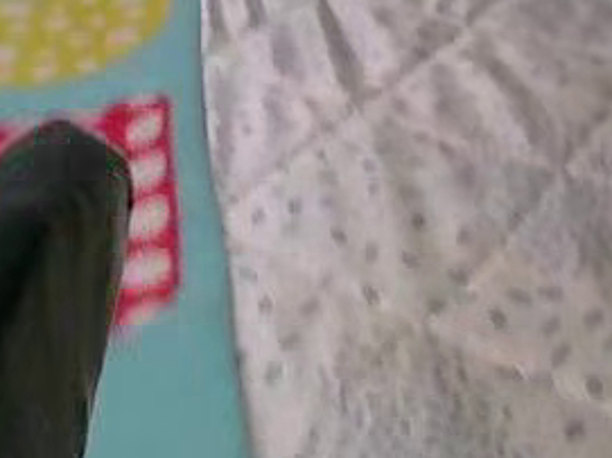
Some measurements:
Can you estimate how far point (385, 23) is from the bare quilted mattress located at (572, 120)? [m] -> 0.132 meters.
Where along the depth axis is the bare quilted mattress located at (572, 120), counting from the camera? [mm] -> 396 millimeters.
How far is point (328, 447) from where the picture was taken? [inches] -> 10.8 inches.
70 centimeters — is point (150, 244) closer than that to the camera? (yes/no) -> Yes.
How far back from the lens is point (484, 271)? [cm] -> 32.7 centimeters.
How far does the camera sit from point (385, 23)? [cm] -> 48.6 centimeters.
